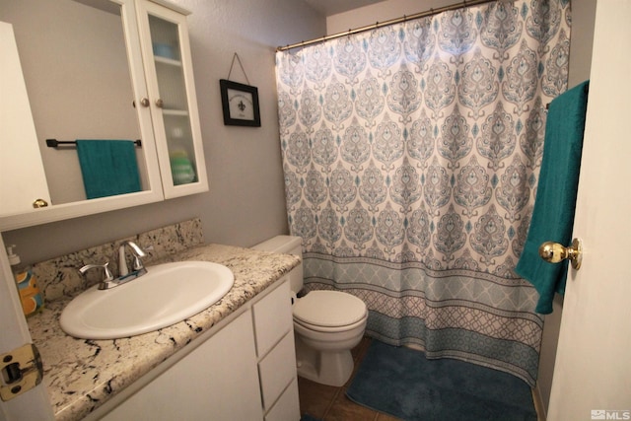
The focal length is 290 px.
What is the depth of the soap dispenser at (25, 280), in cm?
84.7
